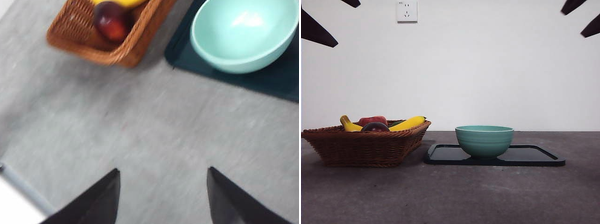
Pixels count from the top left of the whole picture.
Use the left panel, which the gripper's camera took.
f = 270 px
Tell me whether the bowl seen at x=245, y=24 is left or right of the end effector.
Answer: right
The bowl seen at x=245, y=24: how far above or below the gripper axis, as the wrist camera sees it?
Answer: 4.7 cm up
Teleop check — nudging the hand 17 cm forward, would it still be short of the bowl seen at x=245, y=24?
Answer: yep
